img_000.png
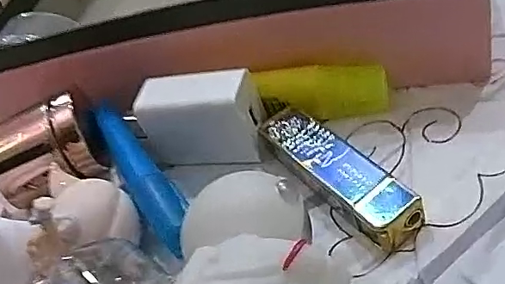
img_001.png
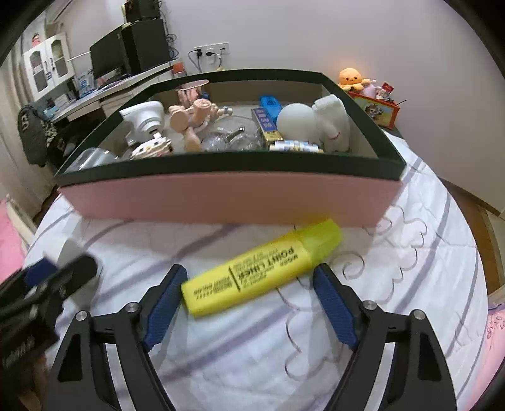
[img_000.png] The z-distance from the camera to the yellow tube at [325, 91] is 0.225 m.
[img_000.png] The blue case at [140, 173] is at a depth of 0.208 m.
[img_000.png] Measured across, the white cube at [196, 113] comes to 0.055 m.
